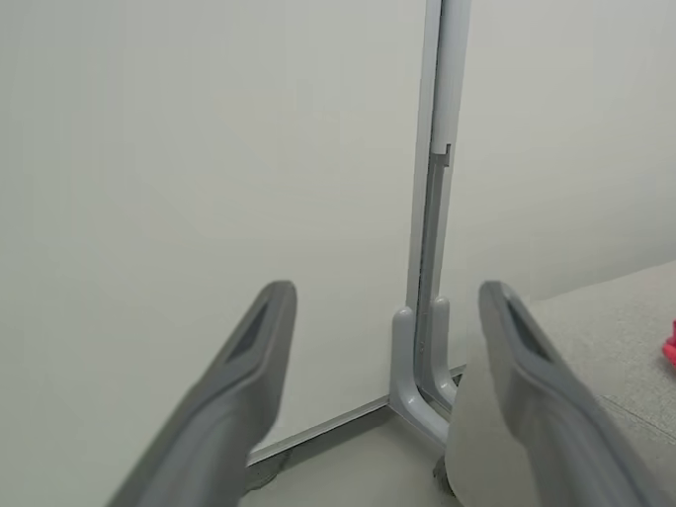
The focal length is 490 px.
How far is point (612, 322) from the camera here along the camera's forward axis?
49.2 cm

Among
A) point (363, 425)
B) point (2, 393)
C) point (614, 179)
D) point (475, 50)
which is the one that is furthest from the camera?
point (614, 179)

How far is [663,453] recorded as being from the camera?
353 millimetres

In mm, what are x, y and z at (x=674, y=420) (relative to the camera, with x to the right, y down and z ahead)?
(280, 140, 364)

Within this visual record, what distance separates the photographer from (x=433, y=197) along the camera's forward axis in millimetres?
757

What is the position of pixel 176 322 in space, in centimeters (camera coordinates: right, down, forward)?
(-18.9, 8.3, 60.3)

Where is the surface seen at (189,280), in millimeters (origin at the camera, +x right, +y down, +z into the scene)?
(-172, 31, 596)

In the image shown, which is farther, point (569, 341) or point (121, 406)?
point (121, 406)

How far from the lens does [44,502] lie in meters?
0.589

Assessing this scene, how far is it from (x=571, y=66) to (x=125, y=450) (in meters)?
0.899

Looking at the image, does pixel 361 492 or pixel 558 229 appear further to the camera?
pixel 558 229

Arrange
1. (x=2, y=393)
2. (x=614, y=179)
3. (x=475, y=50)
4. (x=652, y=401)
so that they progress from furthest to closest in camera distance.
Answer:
(x=614, y=179)
(x=475, y=50)
(x=2, y=393)
(x=652, y=401)

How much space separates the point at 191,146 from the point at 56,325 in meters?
0.234

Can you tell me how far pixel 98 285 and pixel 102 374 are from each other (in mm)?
108

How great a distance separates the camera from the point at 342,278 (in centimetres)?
71.1

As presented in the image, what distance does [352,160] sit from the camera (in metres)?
0.658

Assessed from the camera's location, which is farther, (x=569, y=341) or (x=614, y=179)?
(x=614, y=179)

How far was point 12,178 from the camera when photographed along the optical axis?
1.573 ft

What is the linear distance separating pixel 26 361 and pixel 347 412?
0.458 meters

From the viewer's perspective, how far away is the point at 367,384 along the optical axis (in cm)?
80.8

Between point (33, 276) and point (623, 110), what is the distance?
3.355 feet

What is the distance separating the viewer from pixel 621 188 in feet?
3.306

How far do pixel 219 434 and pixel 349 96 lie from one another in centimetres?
59.7
